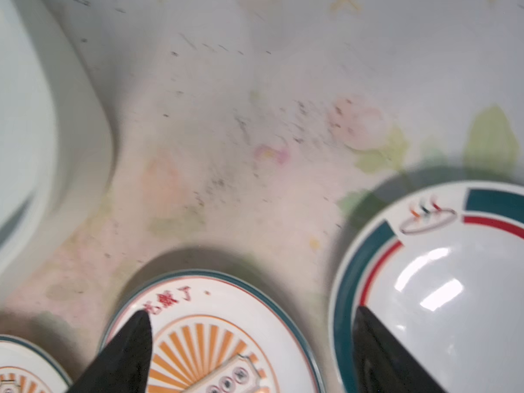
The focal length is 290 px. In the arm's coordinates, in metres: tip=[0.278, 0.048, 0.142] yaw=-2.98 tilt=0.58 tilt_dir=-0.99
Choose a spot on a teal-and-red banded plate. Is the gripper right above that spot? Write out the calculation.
Teal-and-red banded plate: at (512, 294)
Where the gripper would land: (288, 237)
Offset right in the image ≈ 0.145 m
Offset up in the image ≈ -0.030 m
Image right, in the arm's axes = (cos(yaw), sin(yaw)) = (cos(-2.98), sin(-2.98)) = (-0.987, -0.161)
Image up, in the arm's axes = (-sin(yaw), cos(yaw)) = (0.161, -0.987)
Move = offset right × image right + offset up × image up = 0.145 × (-0.987, -0.161) + (-0.030) × (0.161, -0.987) = (-0.148, 0.006) m
New position = tip + move = (0.278, 0.048) + (-0.148, 0.006) = (0.130, 0.054) m
Distance to move = √((-0.148)² + 0.006²) = 0.148 m
Lined up (within 0.02 m)? 0.148 ≥ 0.02, so no
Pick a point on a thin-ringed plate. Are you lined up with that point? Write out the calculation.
Thin-ringed plate: at (232, 354)
Where the gripper would land: (288, 237)
Offset right in the image ≈ -0.044 m
Offset up in the image ≈ -0.086 m
Image right, in the arm's axes = (cos(yaw), sin(yaw)) = (cos(-2.98), sin(-2.98)) = (-0.987, -0.161)
Image up, in the arm's axes = (-sin(yaw), cos(yaw)) = (0.161, -0.987)
Move = offset right × image right + offset up × image up = -0.044 × (-0.987, -0.161) + (-0.086) × (0.161, -0.987) = (0.030, 0.092) m
New position = tip + move = (0.278, 0.048) + (0.030, 0.092) = (0.308, 0.140) m
Distance to move = √(0.030² + 0.092²) = 0.097 m
Lined up (within 0.02 m)? 0.097 ≥ 0.02, so no
